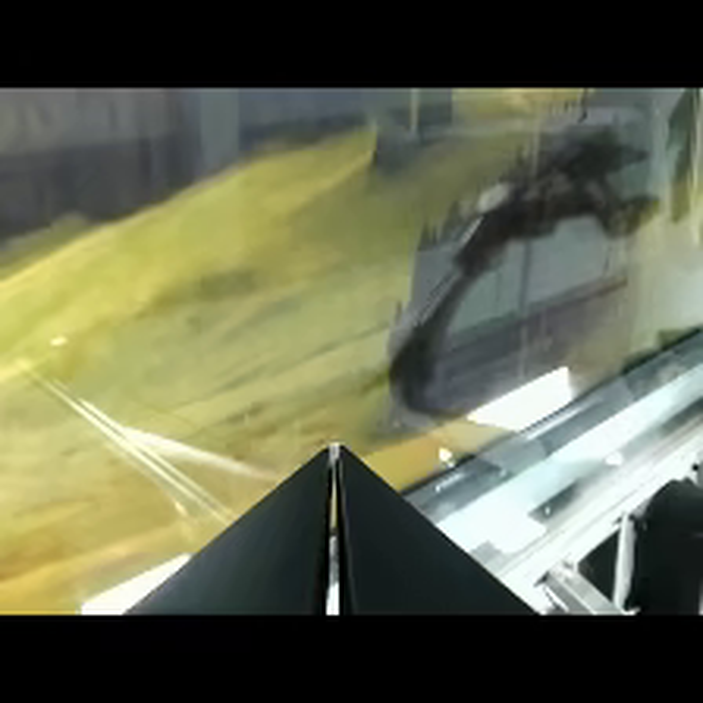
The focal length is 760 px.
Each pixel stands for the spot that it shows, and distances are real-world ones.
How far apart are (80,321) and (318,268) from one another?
134 mm

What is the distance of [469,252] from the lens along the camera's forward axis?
0.485 metres

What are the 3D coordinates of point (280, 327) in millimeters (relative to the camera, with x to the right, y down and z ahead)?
(-25, -19, 406)

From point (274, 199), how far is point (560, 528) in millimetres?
424

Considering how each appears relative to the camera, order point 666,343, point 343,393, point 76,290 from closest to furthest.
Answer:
point 76,290
point 343,393
point 666,343

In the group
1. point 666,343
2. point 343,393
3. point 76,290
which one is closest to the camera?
point 76,290

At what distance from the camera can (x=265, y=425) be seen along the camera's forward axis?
42.1cm

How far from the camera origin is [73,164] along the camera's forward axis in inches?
12.20

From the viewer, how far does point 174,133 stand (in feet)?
1.094

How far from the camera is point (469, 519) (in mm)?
565

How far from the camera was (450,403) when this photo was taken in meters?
0.520

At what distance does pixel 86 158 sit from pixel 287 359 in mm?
154

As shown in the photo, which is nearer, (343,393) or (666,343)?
(343,393)

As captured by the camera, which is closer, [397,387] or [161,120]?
[161,120]

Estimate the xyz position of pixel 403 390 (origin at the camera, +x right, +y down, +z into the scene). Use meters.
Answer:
(0.048, 0.017, 0.486)

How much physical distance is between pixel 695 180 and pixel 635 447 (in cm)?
24.5

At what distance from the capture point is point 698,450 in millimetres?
777

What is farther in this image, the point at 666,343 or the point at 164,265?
the point at 666,343

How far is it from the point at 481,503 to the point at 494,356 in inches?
4.59

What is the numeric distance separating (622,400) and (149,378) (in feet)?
1.530

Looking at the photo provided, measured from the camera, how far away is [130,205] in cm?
33.1

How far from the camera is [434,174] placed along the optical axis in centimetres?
44.3

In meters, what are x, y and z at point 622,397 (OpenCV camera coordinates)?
(0.262, 0.029, 0.670)
